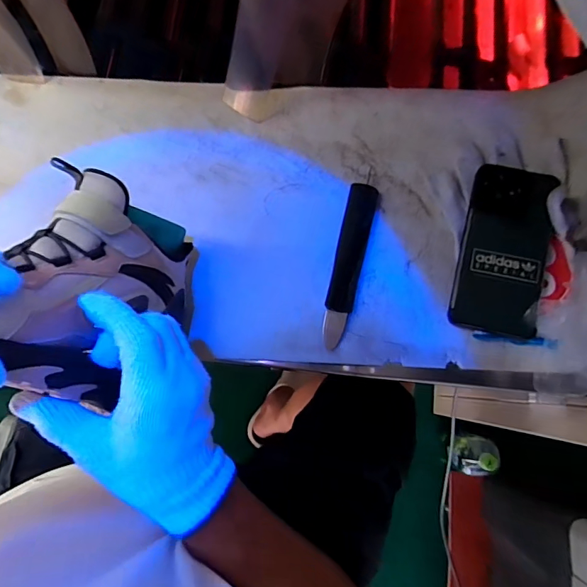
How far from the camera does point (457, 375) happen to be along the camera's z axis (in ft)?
1.72

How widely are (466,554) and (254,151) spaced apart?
91.8 cm

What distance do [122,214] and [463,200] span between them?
321 mm

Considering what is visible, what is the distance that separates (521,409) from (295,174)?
433mm

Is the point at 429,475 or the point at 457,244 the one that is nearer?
the point at 457,244

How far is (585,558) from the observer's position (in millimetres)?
562

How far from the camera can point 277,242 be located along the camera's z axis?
450 millimetres

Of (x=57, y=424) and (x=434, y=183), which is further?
(x=434, y=183)

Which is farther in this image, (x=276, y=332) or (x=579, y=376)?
(x=276, y=332)

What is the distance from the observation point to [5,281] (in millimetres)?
267

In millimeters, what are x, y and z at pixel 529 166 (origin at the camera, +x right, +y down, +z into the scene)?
(239, -128, 447)

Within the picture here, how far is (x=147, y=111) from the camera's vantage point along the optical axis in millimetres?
482

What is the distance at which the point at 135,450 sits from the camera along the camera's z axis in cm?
28.2

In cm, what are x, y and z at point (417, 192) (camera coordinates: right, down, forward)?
(12.7, -10.4, 45.3)

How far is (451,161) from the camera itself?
449 mm

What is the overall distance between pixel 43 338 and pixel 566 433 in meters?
0.54

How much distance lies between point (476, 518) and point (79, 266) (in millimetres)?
928

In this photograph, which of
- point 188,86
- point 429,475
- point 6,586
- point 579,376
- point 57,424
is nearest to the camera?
point 6,586

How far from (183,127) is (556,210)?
0.38 meters

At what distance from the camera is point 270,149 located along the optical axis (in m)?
0.47

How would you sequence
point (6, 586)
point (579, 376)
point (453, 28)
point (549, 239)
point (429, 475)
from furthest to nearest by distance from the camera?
point (429, 475)
point (453, 28)
point (549, 239)
point (579, 376)
point (6, 586)

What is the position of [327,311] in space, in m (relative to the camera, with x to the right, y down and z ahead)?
(0.033, 0.017, 0.425)

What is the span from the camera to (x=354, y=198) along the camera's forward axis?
1.462 ft
